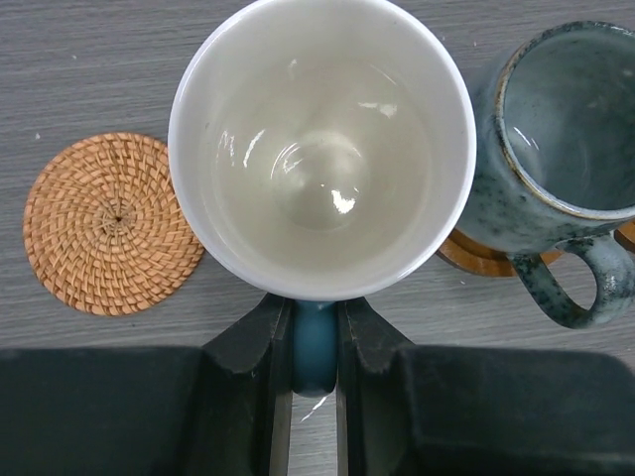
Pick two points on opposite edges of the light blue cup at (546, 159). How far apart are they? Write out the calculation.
Physical size: about 12.5 cm
Opposite edges: (546, 31), (546, 313)
Size in the image = 313 - 31 = 282 px
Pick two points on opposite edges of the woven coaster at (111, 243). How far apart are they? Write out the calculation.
Physical size: about 10.5 cm
Opposite edges: (75, 143), (136, 310)
Size in the image = sqrt((136 - 75)^2 + (310 - 143)^2) = 178 px
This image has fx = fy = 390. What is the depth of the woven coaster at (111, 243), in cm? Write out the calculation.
Distance = focal length * physical size / size in the image = 390 * 10.5 / 178 = 23.0 cm
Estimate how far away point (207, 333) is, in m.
0.23
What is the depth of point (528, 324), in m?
0.23
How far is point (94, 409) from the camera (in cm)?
3.1
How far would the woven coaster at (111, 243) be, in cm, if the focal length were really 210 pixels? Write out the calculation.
Distance = focal length * physical size / size in the image = 210 * 10.5 / 178 = 12.4 cm
